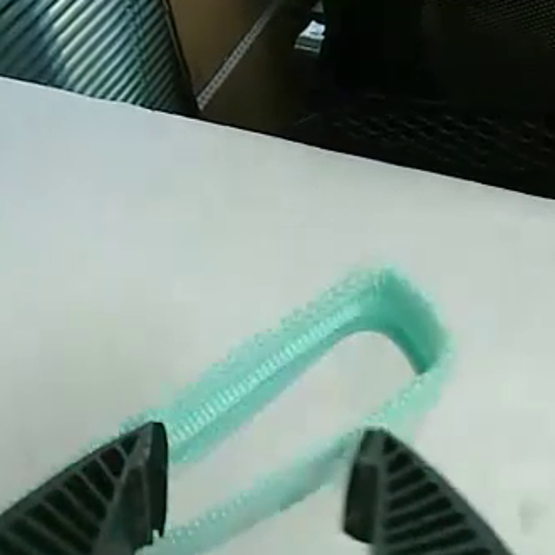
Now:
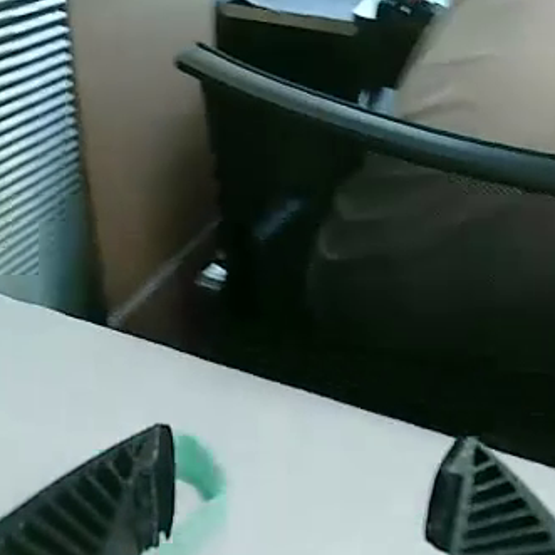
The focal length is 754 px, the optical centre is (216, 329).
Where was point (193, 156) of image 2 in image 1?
out of view
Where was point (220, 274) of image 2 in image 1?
[318, 31]
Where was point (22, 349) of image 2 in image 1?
[100, 158]
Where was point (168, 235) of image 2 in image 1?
out of view
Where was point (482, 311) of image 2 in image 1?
out of view
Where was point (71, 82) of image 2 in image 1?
out of view
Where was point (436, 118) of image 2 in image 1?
out of view
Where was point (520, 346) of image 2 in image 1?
out of view
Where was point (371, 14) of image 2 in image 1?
out of view
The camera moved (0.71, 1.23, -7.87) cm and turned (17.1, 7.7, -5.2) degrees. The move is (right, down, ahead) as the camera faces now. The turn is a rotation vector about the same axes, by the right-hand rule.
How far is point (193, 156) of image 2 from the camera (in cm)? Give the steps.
Same point in image 1: out of view, so can't triangulate
Estimated depth: about 146.3 cm
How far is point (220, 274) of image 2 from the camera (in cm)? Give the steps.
Same point in image 1: (318, 31)
Lens distortion: small
Without the rotation = (318, 31) rotated by (-17.1, -7.7, 5.2) degrees = (227, 277)
Shift in x = 227 - 220 = 7 px, too small to triangulate
Estimated depth: about 88.2 cm
